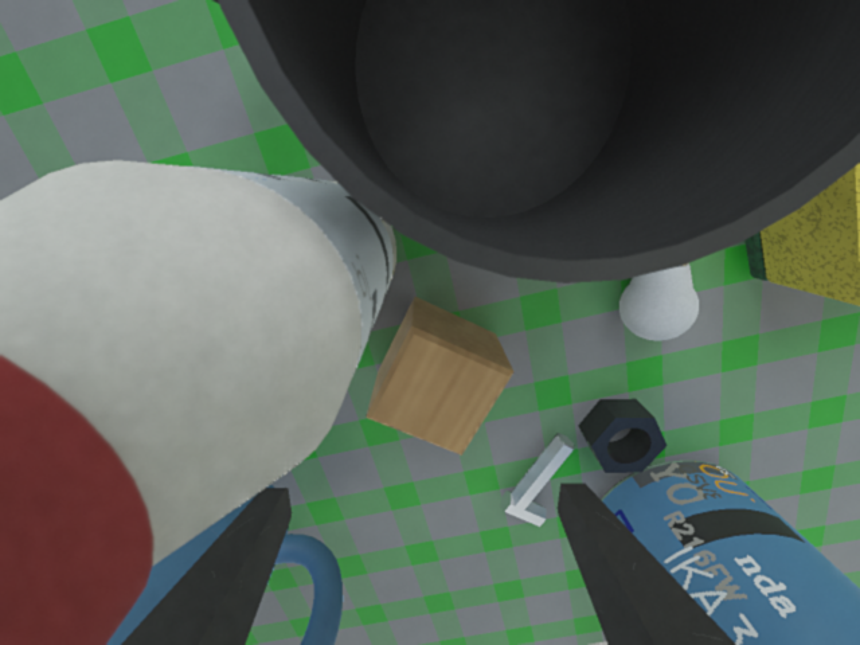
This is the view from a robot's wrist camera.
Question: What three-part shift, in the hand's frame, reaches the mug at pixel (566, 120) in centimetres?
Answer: right by 4.4 centimetres; up by 10.1 centimetres; forward by 4.5 centimetres

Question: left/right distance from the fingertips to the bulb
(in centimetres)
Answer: right by 7.4 centimetres

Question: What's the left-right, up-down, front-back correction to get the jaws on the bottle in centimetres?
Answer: left by 2.0 centimetres; up by 6.5 centimetres; back by 5.4 centimetres

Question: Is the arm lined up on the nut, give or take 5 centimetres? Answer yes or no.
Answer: no

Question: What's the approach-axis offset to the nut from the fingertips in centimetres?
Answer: 4.6 centimetres

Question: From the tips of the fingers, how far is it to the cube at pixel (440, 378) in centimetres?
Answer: 3.3 centimetres

